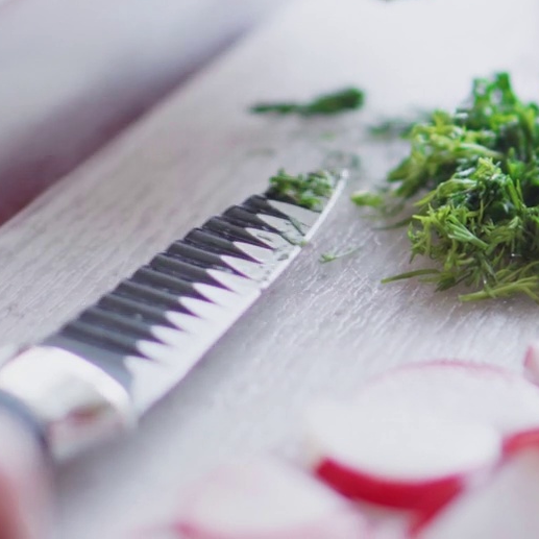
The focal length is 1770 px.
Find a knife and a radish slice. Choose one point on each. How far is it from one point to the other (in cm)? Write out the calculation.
Knife: at (152, 324), depth ≈ 29.3 cm
Radish slice: at (461, 395), depth ≈ 28.9 cm
Offset across the image ≈ 5.2 cm
Depth offset = 29.3 - 28.9 = 0.4 cm
Straight-line distance = sqrt(offset across the image^2 + depth offset^2) = sqrt(5.2^2 + 0.4^2) = 5.2 cm
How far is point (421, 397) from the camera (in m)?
0.289
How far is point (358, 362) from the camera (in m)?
0.309
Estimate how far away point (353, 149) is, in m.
0.370
